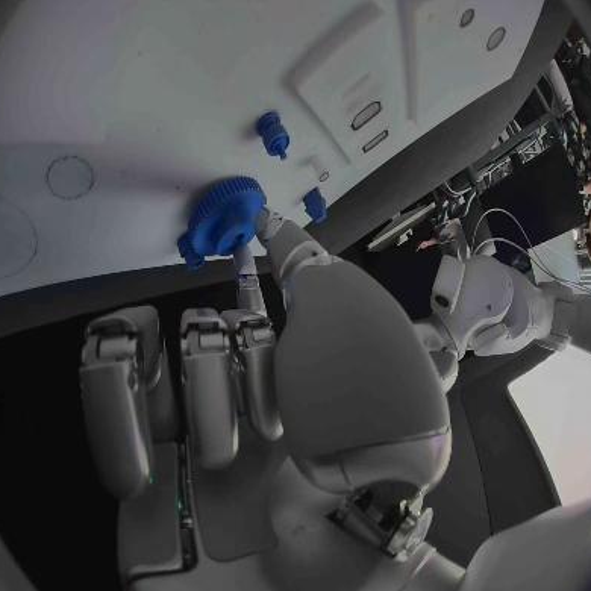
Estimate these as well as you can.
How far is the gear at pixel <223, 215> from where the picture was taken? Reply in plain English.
The distance from the camera to the gear at pixel <223, 215> is 13.0 centimeters.
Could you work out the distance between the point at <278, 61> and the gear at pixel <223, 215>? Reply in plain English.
Straight-line distance, the point at <278, 61> to the gear at pixel <223, 215>: 8.6 centimeters.
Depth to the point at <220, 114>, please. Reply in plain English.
The estimated depth of the point at <220, 114> from the camera is 7.7 centimeters.
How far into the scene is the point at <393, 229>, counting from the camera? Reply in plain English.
The estimated depth of the point at <393, 229> from the camera is 147.6 centimeters.
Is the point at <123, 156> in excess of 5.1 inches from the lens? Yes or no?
No.
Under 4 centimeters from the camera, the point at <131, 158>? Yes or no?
No.
